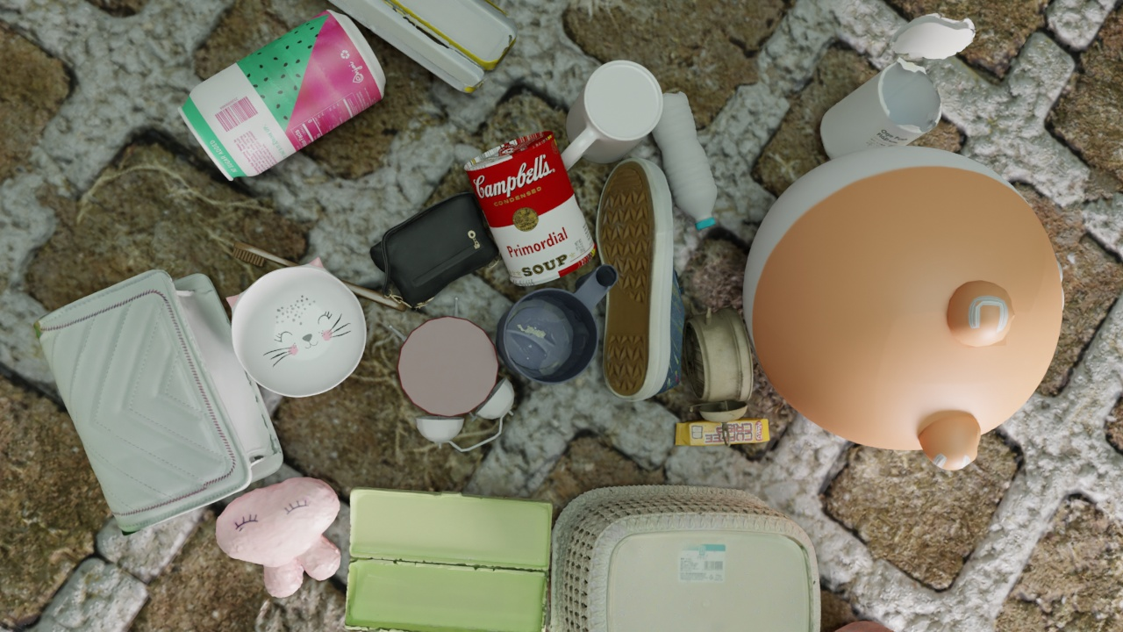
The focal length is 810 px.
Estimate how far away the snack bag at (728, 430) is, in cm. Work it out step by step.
Edge pixels: (675, 434), (769, 430)
Physical size ≈ 9.5 cm
Size in pixels = sqrt((769 - 675)^2 + (434 - 430)^2) = 94 px
Distance = focal length * physical size / size in pixels = 810 * 9.5 / 94 = 81.9 cm
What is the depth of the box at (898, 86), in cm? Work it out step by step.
Edge pixels: (963, 19), (840, 157)
Physical size ≈ 17.9 cm
Size in pixels = sqrt((963 - 840)^2 + (157 - 19)^2) = 185 px
Distance = focal length * physical size / size in pixels = 810 * 17.9 / 185 = 78.4 cm
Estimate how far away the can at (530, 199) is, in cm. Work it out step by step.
Edge pixels: (504, 143), (557, 279)
Physical size ≈ 13.4 cm
Size in pixels = sqrt((557 - 504)^2 + (279 - 143)^2) = 146 px
Distance = focal length * physical size / size in pixels = 810 * 13.4 / 146 = 74.3 cm
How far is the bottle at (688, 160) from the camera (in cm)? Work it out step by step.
Edge pixels: (664, 93), (708, 228)
Physical size ≈ 14.1 cm
Size in pixels = sqrt((708 - 664)^2 + (228 - 93)^2) = 142 px
Distance = focal length * physical size / size in pixels = 810 * 14.1 / 142 = 80.4 cm
